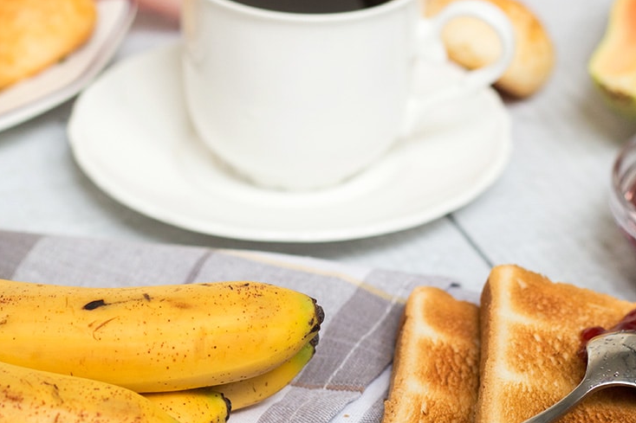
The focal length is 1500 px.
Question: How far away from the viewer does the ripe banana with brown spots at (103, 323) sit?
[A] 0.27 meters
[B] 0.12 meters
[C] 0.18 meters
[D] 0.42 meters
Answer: D

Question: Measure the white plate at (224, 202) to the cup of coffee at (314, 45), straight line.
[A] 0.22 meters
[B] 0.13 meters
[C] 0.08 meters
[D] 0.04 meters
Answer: C

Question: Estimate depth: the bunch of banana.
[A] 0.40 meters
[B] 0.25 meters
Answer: A

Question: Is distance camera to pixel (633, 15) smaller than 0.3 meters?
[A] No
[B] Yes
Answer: A

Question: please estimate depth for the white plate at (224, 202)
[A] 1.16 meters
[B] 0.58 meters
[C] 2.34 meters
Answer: B

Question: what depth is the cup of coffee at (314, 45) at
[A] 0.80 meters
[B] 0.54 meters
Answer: B

